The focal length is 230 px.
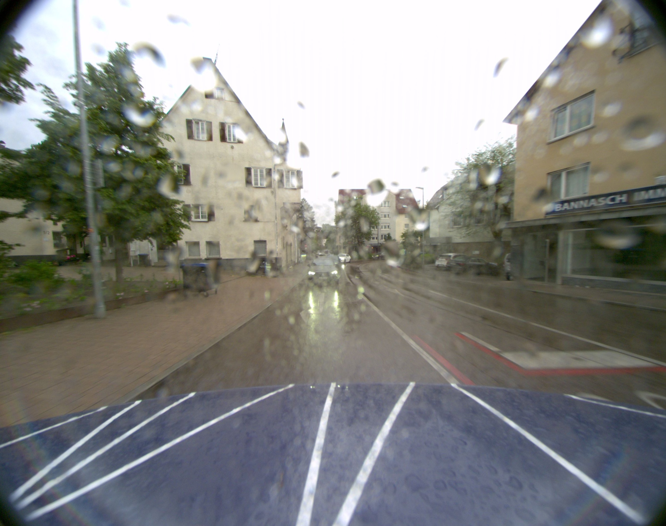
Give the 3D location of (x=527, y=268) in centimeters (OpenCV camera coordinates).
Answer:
(1000, 15, 1210)

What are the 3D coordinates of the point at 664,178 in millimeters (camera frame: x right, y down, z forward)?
(10873, -2872, 7694)

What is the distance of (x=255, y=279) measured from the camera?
606 inches

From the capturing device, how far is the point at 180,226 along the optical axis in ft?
32.1

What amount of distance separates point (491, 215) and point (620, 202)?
12.5 metres

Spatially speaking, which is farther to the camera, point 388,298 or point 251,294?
point 251,294

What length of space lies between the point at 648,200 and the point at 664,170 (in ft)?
3.42

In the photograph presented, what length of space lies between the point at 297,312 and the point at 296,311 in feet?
0.93

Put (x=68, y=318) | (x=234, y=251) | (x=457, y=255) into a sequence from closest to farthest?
1. (x=68, y=318)
2. (x=234, y=251)
3. (x=457, y=255)

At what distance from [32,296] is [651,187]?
19.6 metres

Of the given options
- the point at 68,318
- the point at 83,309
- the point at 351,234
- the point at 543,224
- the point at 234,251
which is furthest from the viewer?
the point at 351,234

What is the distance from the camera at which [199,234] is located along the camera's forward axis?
17929mm

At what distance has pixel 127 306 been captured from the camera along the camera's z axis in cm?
714

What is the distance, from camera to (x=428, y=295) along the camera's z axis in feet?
32.4

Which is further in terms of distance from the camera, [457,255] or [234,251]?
[457,255]

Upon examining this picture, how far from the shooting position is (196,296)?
8.90 metres

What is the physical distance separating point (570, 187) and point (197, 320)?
15470 mm

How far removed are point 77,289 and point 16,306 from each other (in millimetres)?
2761

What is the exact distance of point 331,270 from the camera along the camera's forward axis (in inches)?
546

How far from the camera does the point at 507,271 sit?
14798 millimetres

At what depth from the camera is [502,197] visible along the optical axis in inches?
768

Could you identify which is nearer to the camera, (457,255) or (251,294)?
(251,294)

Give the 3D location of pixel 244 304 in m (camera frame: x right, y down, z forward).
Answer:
(-3.27, 1.43, 8.55)
